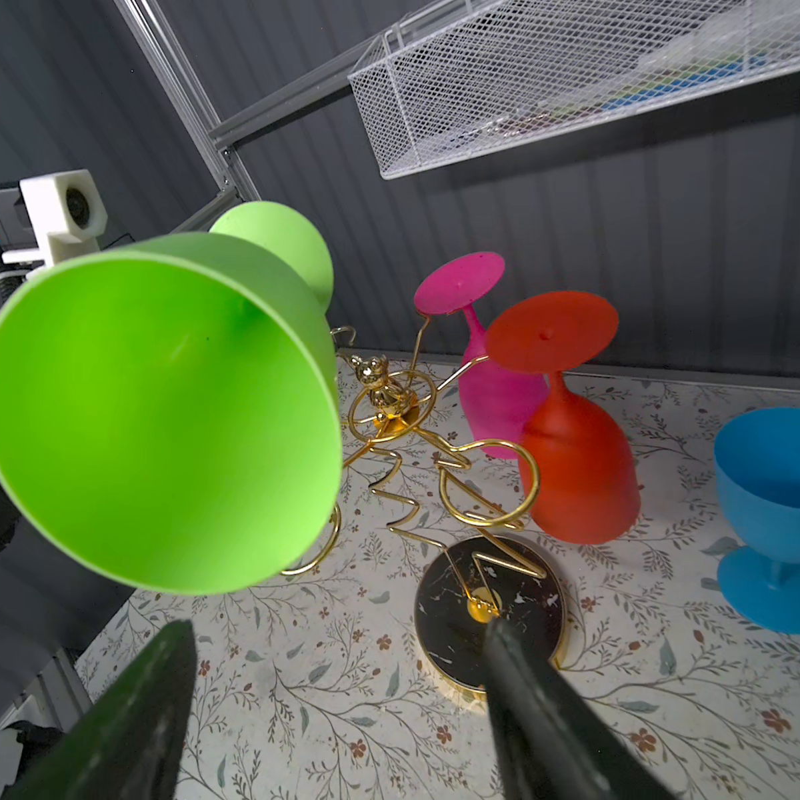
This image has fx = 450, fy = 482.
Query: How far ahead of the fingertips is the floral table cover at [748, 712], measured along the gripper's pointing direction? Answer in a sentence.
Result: To be level with the floral table cover, the gripper must still advance 5.4 inches.
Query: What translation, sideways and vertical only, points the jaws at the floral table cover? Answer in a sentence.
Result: To center the floral table cover on the tool axis, the gripper moves 12.4 inches right and 10.7 inches down.
